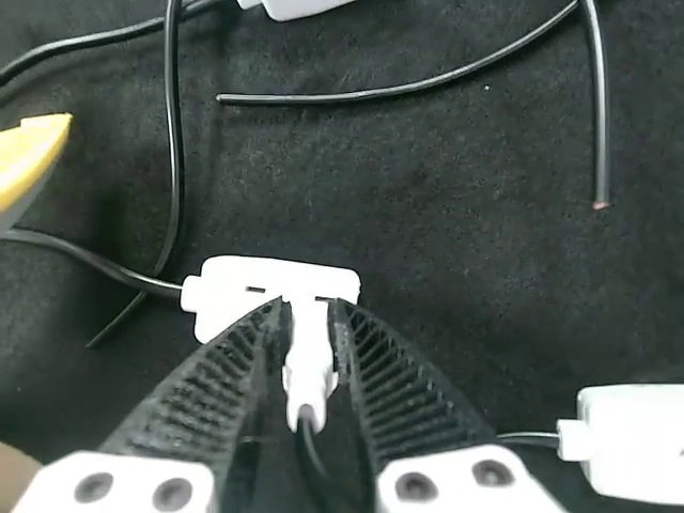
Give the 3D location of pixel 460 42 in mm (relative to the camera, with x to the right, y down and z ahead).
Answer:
(41, -68, 160)

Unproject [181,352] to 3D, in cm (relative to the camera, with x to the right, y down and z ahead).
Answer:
(-5.4, 3.6, 17.1)

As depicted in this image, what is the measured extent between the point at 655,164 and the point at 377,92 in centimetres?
9.0

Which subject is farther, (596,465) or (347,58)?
(347,58)

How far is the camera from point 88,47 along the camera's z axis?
0.18 m

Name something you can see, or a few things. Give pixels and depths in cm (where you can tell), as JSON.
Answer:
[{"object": "small white two-prong plug", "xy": [308, 369], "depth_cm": 11.9}, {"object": "white outlet socket", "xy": [273, 292]}]

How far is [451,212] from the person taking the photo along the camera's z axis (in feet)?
0.52

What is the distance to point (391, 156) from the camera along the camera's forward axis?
0.533 ft

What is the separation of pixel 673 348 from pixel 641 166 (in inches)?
2.27

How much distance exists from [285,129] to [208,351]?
8.9 centimetres

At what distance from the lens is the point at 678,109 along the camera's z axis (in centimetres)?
15.2

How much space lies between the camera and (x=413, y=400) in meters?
0.09

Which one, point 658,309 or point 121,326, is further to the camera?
point 121,326

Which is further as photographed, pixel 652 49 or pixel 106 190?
pixel 106 190

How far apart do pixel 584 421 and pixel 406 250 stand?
7.2 cm

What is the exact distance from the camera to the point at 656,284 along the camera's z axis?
5.96 inches

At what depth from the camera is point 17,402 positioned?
178mm

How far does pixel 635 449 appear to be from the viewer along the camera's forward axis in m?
0.13
